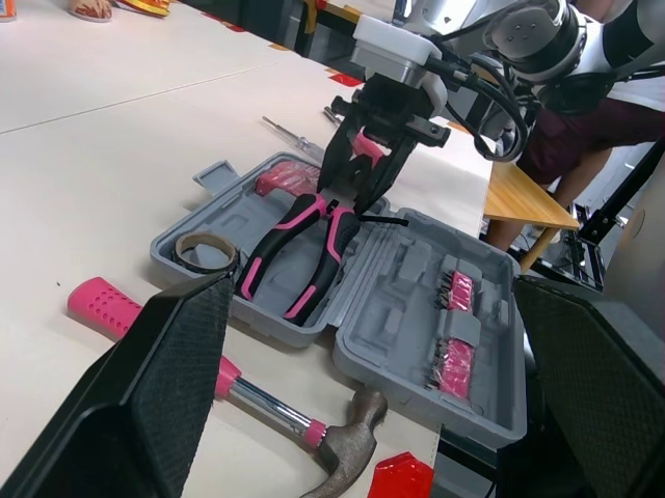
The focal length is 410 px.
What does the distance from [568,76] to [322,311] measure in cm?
30.9

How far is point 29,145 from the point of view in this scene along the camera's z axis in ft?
1.00

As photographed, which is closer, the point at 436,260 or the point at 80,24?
the point at 436,260

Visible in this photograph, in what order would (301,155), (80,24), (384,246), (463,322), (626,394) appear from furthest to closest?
(80,24), (301,155), (384,246), (463,322), (626,394)

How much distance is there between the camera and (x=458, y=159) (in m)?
0.59

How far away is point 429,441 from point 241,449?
3.91 inches

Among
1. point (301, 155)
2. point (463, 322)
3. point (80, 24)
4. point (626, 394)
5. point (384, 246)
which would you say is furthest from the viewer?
point (80, 24)

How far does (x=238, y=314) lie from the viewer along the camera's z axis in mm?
233

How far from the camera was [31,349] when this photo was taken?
0.615ft

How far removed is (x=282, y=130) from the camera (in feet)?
1.52

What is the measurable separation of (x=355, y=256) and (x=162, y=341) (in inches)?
9.85

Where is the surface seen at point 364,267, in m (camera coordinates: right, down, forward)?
(0.016, 0.012, 0.301)

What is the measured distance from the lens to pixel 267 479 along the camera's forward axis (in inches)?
7.00

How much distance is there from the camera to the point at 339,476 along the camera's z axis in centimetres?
18.4

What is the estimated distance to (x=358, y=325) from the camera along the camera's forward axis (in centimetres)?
25.7

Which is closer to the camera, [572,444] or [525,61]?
[572,444]

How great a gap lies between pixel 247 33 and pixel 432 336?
70.9 cm

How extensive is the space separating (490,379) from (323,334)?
11.3cm

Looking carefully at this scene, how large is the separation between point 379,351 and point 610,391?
18.8cm

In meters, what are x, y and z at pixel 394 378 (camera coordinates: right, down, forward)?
(0.028, 0.069, 0.221)

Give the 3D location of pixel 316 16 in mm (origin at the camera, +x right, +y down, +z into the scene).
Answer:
(-89, -783, 1343)

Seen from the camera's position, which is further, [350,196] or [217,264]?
[350,196]

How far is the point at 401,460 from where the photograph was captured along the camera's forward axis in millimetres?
202
